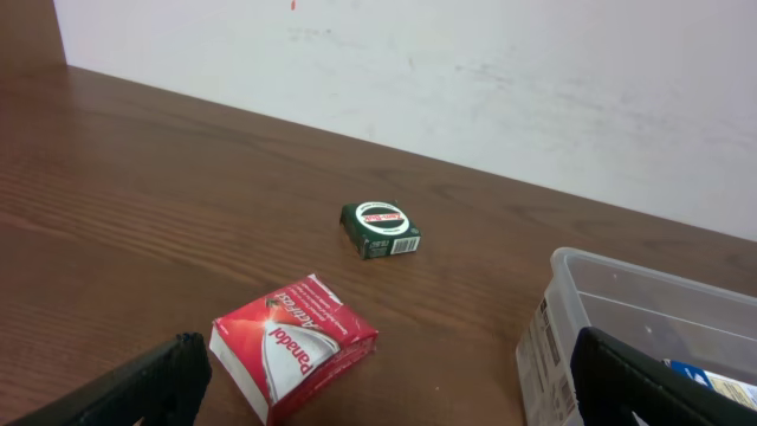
The red Panadol box located at (x=292, y=337) is the target. Does the green box located at (x=382, y=231) need to go farther from the camera or closer to it to reach it? Answer with one word.
Closer

To get to the container located at (x=684, y=320), must the red Panadol box located at (x=292, y=337) move right or left in the picture?
Right

Pretend the robot grabs the green box located at (x=382, y=231) and brings it to the container located at (x=684, y=320). Does the gripper carry it left or right in the frame?
Right

Relative to the photo, should the red Panadol box located at (x=292, y=337) be pushed down or up so it arrives at the green box located at (x=382, y=231)?
Up

If the robot picked up the container located at (x=684, y=320) and carried it over to the green box located at (x=382, y=231), would it move up or down in the image?
Up

